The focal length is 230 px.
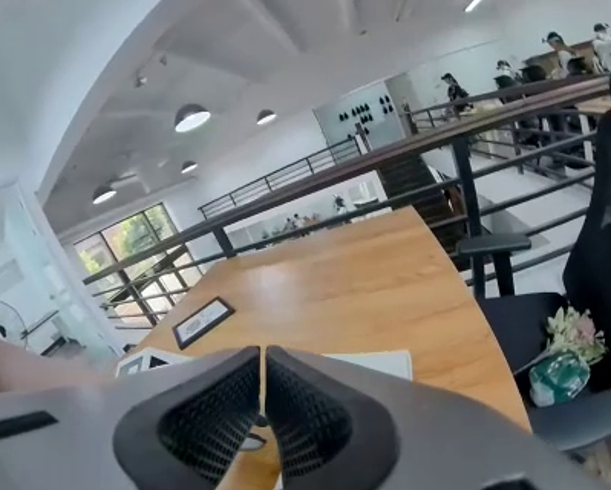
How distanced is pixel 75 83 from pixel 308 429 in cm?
196.4

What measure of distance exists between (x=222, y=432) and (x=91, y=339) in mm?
3361

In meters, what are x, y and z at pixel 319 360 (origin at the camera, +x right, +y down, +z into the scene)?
(0.007, 0.048, 0.091)

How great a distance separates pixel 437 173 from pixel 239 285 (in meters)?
4.918

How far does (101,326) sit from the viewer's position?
1787 mm

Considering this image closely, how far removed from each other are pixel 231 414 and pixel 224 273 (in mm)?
924

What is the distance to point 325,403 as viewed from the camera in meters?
0.068

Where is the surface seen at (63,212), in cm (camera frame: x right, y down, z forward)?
(-447.9, -60.9, 291.9)

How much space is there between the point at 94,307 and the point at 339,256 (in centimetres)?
254.7

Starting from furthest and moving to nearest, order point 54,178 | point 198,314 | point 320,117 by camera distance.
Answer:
point 320,117 > point 54,178 > point 198,314

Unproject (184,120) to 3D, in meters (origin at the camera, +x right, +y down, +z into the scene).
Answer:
(-1.371, -1.474, 2.265)

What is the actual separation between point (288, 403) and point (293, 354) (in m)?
0.020

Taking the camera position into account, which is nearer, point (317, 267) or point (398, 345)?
point (398, 345)

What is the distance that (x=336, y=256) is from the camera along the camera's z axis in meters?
0.747

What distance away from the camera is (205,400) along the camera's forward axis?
0.216 feet

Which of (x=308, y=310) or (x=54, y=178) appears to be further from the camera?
(x=54, y=178)

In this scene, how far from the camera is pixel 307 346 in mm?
455

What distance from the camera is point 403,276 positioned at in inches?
21.30

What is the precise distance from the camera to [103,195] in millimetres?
3205

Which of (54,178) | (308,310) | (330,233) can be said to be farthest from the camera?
(54,178)

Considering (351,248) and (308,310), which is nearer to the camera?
(308,310)

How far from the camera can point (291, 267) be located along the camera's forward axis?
30.86 inches

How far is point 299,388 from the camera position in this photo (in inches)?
3.10
